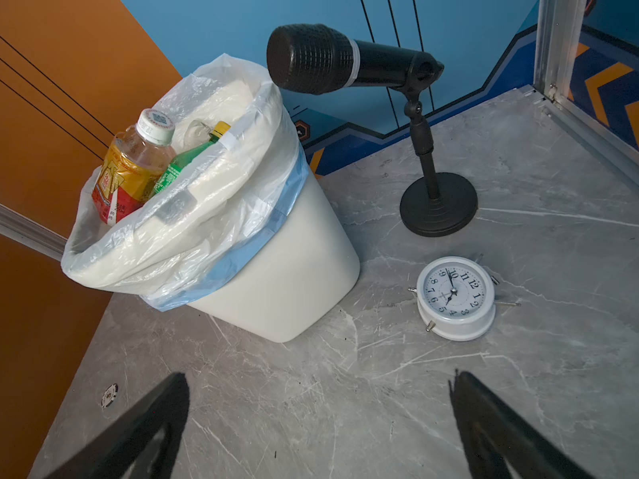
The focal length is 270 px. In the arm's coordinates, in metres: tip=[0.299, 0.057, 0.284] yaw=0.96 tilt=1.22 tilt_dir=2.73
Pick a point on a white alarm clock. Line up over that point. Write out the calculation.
White alarm clock: at (455, 298)
Going straight down, the gripper lands at: (439, 443)
Gap right in the image ~ 0.058 m
Gap up in the image ~ 0.123 m
Image right, in the arm's axes = (cos(yaw), sin(yaw)) = (cos(0.96), sin(0.96)) = (0.574, 0.819)
Image up, in the arm's axes = (-sin(yaw), cos(yaw)) = (-0.819, 0.574)
Move = gap right * image right + gap up * image up = 0.058 * (0.574, 0.819) + 0.123 * (-0.819, 0.574) = (-0.067, 0.118) m
Goal = tip + move = (0.299, 0.057) + (-0.067, 0.118) = (0.232, 0.175) m
Length of the move = sqrt((-0.067)**2 + 0.118**2) = 0.136 m
Lined up to begin with (within 0.02 m)? 0.136 >= 0.02, so no
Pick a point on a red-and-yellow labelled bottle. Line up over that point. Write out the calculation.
Red-and-yellow labelled bottle: at (127, 178)
Going straight down, the gripper lands at: (439, 443)
Gap right in the image ~ -0.197 m
Gap up in the image ~ 0.191 m
Image right, in the arm's axes = (cos(yaw), sin(yaw)) = (cos(0.96), sin(0.96)) = (0.574, 0.819)
Image up, in the arm's axes = (-sin(yaw), cos(yaw)) = (-0.819, 0.574)
Move = gap right * image right + gap up * image up = -0.197 * (0.574, 0.819) + 0.191 * (-0.819, 0.574) = (-0.270, -0.052) m
Goal = tip + move = (0.299, 0.057) + (-0.270, -0.052) = (0.029, 0.005) m
Length of the move = sqrt((-0.270)**2 + (-0.052)**2) = 0.275 m
Lined up to begin with (within 0.02 m)? 0.275 >= 0.02, so no
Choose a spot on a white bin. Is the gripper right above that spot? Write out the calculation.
White bin: at (284, 282)
Going straight down, the gripper lands at: (439, 443)
Gap right in the image ~ -0.113 m
Gap up in the image ~ 0.141 m
Image right, in the arm's axes = (cos(yaw), sin(yaw)) = (cos(0.96), sin(0.96)) = (0.574, 0.819)
Image up, in the arm's axes = (-sin(yaw), cos(yaw)) = (-0.819, 0.574)
Move = gap right * image right + gap up * image up = -0.113 * (0.574, 0.819) + 0.141 * (-0.819, 0.574) = (-0.180, -0.012) m
Goal = tip + move = (0.299, 0.057) + (-0.180, -0.012) = (0.119, 0.045) m
Length of the move = sqrt((-0.180)**2 + (-0.012)**2) = 0.180 m
Lined up (within 0.02 m)? 0.180 >= 0.02, so no
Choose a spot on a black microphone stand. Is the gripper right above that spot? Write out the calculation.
Black microphone stand: at (438, 207)
Going straight down, the gripper lands at: (439, 443)
Gap right in the image ~ 0.078 m
Gap up in the image ~ 0.268 m
Image right, in the arm's axes = (cos(yaw), sin(yaw)) = (cos(0.96), sin(0.96)) = (0.574, 0.819)
Image up, in the arm's axes = (-sin(yaw), cos(yaw)) = (-0.819, 0.574)
Move = gap right * image right + gap up * image up = 0.078 * (0.574, 0.819) + 0.268 * (-0.819, 0.574) = (-0.175, 0.218) m
Goal = tip + move = (0.299, 0.057) + (-0.175, 0.218) = (0.124, 0.275) m
Length of the move = sqrt((-0.175)**2 + 0.218**2) = 0.280 m
Lined up (within 0.02 m)? 0.280 >= 0.02, so no
